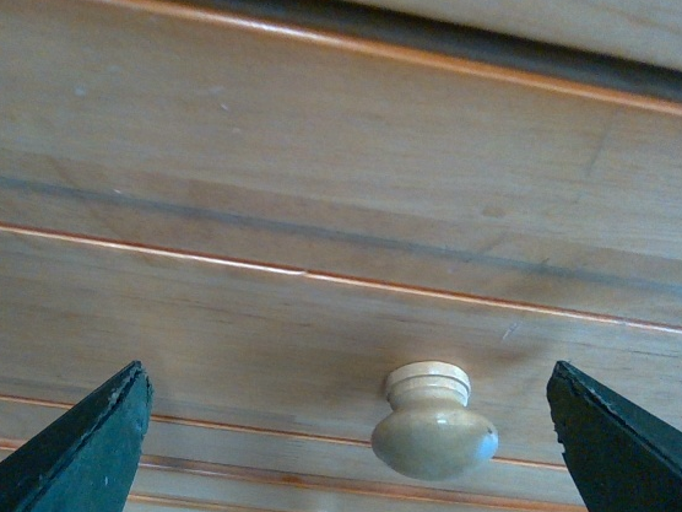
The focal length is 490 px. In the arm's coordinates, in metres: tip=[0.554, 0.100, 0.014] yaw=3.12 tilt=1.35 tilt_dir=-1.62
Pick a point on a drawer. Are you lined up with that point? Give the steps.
Drawer: pixel (274, 308)
Going straight down, the gripper lands at: (336, 373)
Gap right in the image ≈ -0.014 m
Gap up in the image ≈ 0.004 m
Image right, in the arm's axes = (cos(yaw), sin(yaw)) = (cos(3.12), sin(3.12)) = (-1.000, 0.022)
Image up, in the arm's axes = (-sin(yaw), cos(yaw)) = (-0.022, -1.000)
Move = gap right · image right + gap up · image up = -0.014 · (-1.000, 0.022) + 0.004 · (-0.022, -1.000) = (0.014, -0.004) m
Target = tip + move = (0.554, 0.100) + (0.014, -0.004) = (0.568, 0.096) m
Distance to move = √(0.014² + (-0.004)²) = 0.015 m
Lined up (within 0.02 m)? 0.015 < 0.02, so yes
